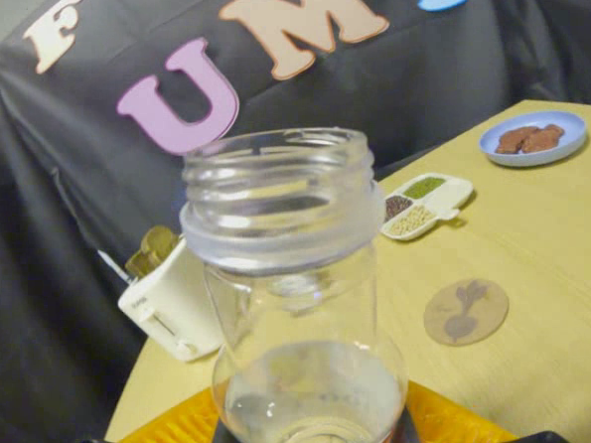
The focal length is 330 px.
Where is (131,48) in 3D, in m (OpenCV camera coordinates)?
(-0.425, -0.517, 0.640)

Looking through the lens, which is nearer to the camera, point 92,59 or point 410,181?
point 410,181

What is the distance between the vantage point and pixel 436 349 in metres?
0.236

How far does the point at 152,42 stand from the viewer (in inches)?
25.09

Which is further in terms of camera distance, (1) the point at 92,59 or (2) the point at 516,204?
(1) the point at 92,59

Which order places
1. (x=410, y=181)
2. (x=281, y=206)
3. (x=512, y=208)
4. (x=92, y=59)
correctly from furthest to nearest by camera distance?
(x=92, y=59), (x=410, y=181), (x=512, y=208), (x=281, y=206)

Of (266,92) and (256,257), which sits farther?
(266,92)

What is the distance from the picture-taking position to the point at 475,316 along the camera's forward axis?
0.242 metres

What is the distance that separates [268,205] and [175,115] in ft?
2.466

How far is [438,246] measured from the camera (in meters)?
0.354

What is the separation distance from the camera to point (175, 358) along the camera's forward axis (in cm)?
46.2

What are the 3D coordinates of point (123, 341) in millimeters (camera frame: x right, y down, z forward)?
(-468, 348, 728)

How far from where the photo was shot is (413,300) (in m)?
0.303

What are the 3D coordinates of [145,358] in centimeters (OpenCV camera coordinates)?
(-28.7, 28.0, 51.1)

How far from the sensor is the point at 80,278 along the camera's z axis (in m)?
0.702

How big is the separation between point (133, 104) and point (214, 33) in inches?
10.78

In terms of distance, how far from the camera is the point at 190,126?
0.712 m

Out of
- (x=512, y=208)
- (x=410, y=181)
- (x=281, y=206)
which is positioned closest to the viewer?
(x=281, y=206)

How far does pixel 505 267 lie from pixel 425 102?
0.572 m

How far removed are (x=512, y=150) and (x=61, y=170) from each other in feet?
3.412

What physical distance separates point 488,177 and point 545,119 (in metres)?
0.236

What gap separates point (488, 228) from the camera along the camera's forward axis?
330mm

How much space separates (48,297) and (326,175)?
0.847m
